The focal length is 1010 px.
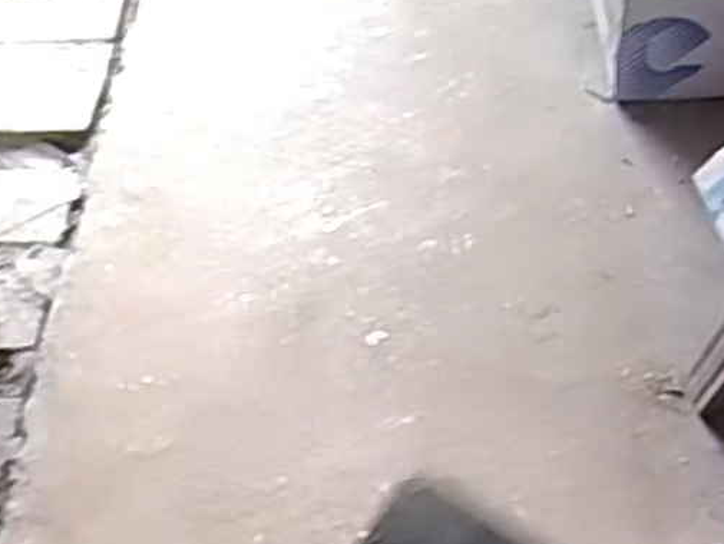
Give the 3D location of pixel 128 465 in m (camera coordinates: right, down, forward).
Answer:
(-0.204, 0.171, 0.920)

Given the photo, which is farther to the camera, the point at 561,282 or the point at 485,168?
the point at 485,168

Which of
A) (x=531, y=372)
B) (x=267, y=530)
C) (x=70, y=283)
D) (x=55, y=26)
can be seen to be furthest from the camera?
(x=55, y=26)

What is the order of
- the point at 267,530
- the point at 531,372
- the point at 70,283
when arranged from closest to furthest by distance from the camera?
the point at 267,530
the point at 531,372
the point at 70,283

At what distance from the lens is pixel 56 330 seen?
1.028 metres

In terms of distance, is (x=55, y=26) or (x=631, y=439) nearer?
(x=631, y=439)

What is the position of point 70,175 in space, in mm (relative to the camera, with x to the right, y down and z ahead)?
(-329, -109, 1201)

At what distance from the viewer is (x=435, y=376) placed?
949mm

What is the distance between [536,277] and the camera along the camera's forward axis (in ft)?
3.338

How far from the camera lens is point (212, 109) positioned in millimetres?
1242

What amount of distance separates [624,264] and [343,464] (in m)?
0.354

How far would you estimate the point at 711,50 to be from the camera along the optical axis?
1.092 meters

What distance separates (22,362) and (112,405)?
15.6 cm

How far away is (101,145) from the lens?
4.017 feet

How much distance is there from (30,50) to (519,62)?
0.617 meters

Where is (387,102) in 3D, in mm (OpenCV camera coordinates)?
(33, -203, 1224)

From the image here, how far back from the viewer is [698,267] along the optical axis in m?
0.993

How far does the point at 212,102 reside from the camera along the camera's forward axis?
125.1cm

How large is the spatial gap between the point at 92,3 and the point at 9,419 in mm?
623

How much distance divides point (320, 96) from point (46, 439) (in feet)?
1.715

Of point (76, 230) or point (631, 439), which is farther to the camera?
point (76, 230)

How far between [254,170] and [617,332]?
0.450 metres

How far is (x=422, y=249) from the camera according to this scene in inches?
41.69
